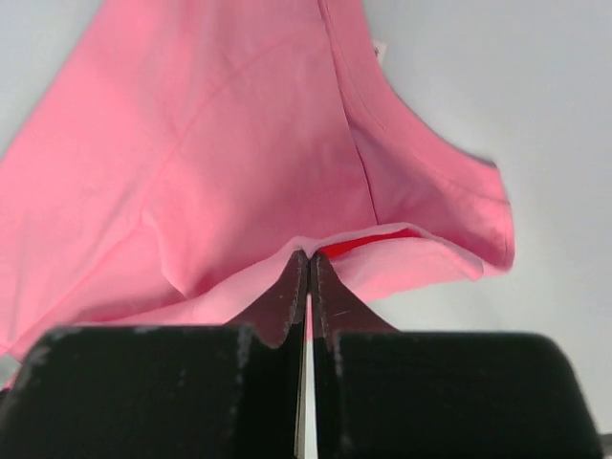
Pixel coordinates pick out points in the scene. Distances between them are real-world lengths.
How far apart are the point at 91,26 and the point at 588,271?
332 mm

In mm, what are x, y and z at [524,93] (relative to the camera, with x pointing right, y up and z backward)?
(105, 68, -182)

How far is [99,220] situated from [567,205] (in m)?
0.33

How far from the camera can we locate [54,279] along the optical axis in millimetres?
371

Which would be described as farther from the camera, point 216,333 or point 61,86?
point 61,86

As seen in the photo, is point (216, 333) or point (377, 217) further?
point (377, 217)

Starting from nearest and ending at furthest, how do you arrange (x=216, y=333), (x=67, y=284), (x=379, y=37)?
(x=216, y=333) → (x=379, y=37) → (x=67, y=284)

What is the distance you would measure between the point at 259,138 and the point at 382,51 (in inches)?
3.35

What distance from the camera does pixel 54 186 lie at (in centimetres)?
29.8

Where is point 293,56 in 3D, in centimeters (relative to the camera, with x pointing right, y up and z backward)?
(-0.9, 9.2, -19.5)

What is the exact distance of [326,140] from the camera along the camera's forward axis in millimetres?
217

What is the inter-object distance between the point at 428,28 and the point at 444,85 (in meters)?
0.03

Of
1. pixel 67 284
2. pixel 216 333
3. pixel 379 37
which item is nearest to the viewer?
pixel 216 333

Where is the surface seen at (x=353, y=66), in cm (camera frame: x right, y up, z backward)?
(2.2, 8.5, -19.2)

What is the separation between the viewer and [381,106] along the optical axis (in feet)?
0.65

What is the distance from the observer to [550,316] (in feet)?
0.81

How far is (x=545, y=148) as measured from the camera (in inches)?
7.60

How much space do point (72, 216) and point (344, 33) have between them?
0.26 m

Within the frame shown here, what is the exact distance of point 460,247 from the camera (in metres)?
0.21

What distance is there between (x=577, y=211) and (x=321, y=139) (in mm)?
149

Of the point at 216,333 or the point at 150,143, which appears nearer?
the point at 216,333

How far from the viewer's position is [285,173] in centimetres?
23.6

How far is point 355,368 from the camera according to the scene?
0.04 m
